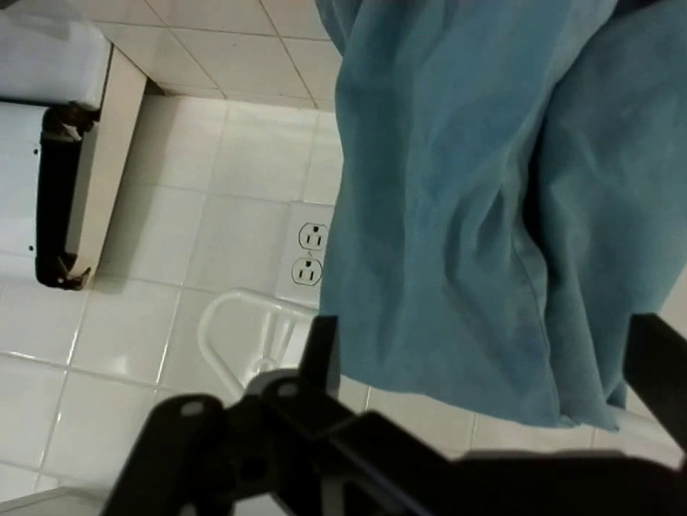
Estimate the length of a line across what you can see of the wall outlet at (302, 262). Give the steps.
True span: about 10.8 cm
Opposite edges: (295, 301), (313, 204)
Span in pixels = sqrt((313 - 295)^2 + (301 - 204)^2) = 99 px
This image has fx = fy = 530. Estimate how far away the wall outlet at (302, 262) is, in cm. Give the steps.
Distance from the camera = focal length * true span / span in pixels = 530 * 10.8 / 99 = 57.8 cm
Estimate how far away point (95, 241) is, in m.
0.578
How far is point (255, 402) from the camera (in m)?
0.115
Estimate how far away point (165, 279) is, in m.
0.600
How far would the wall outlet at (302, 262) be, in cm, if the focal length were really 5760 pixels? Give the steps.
Distance from the camera = focal length * true span / span in pixels = 5760 * 10.8 / 99 = 628.4 cm
